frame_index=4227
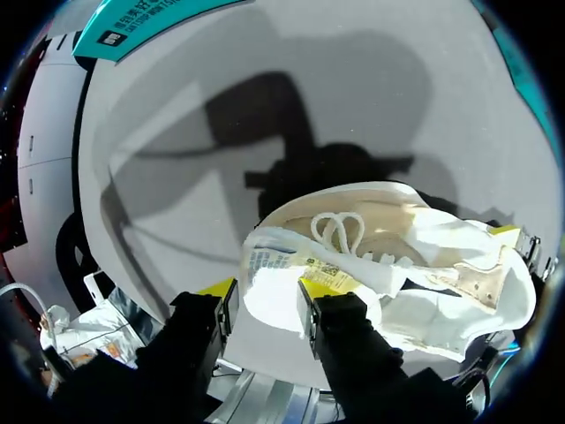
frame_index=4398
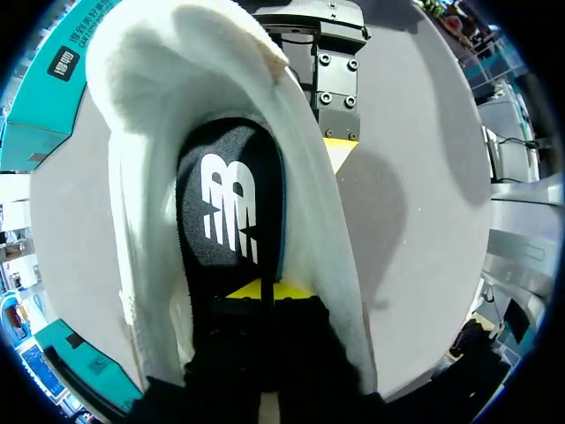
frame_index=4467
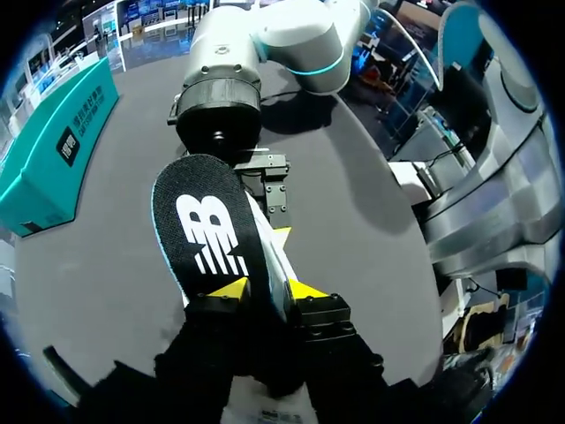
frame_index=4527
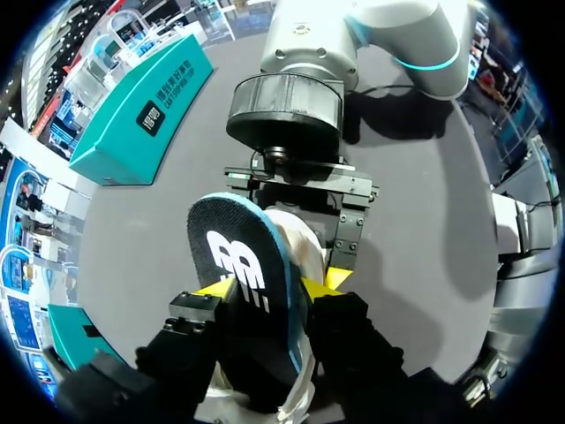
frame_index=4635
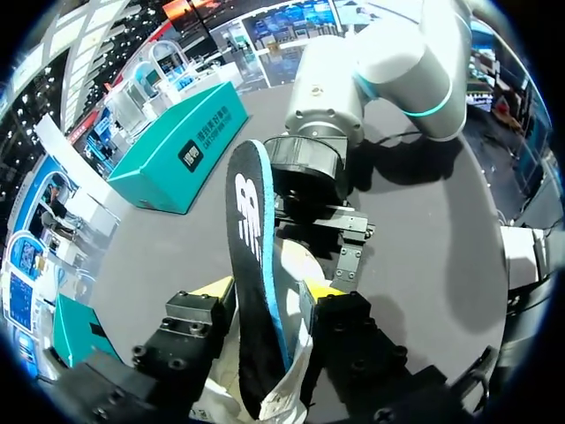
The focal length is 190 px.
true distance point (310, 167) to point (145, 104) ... 625 centimetres
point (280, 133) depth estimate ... 42 centimetres
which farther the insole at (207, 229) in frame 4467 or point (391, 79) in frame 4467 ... Point (391, 79) in frame 4467
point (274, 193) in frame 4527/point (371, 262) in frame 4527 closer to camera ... Point (371, 262) in frame 4527
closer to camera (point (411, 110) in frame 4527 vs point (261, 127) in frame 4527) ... Point (261, 127) in frame 4527
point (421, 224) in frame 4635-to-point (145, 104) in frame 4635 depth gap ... 364 centimetres
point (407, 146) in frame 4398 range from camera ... 13 centimetres
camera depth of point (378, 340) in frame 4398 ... 14 centimetres
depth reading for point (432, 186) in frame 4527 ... 18 centimetres
